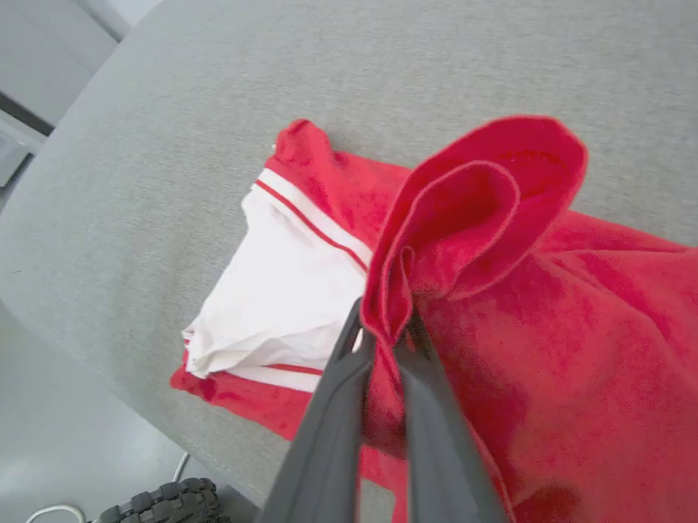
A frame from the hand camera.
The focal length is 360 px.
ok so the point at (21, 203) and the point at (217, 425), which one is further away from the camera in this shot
the point at (21, 203)
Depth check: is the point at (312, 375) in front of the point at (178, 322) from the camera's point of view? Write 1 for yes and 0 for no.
1
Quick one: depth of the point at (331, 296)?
190 mm
